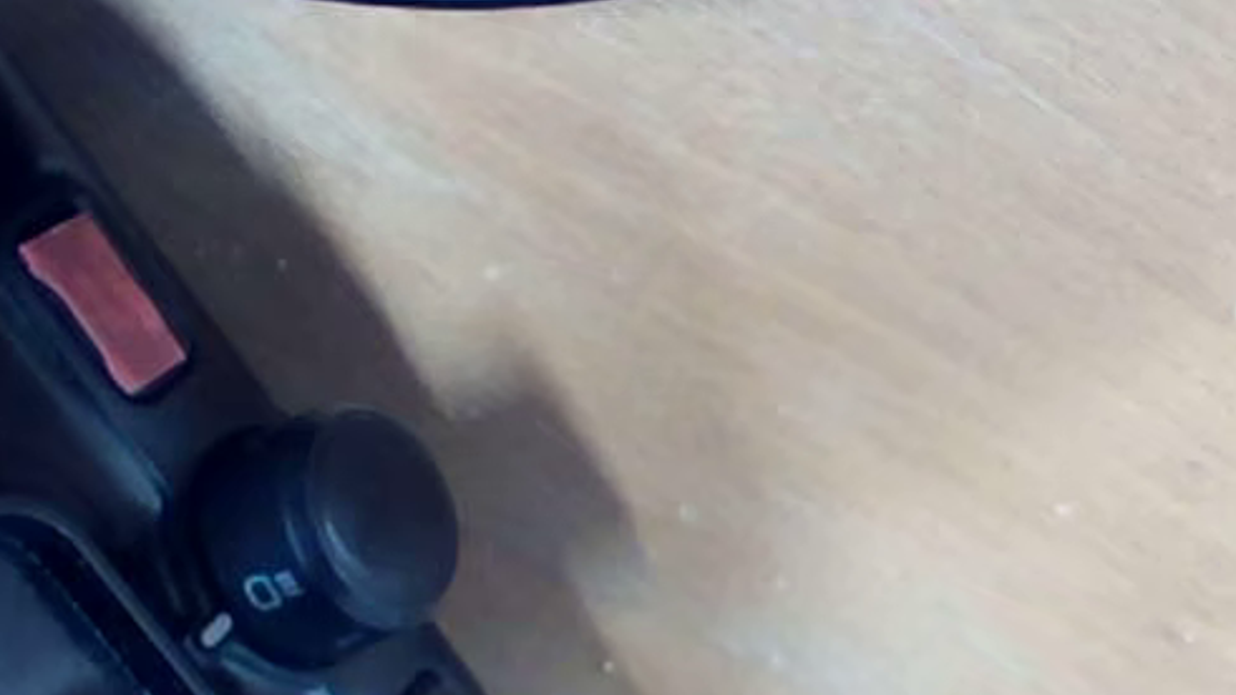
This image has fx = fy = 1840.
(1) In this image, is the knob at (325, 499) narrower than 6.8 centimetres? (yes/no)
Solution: Yes
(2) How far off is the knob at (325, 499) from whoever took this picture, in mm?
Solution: 259 millimetres
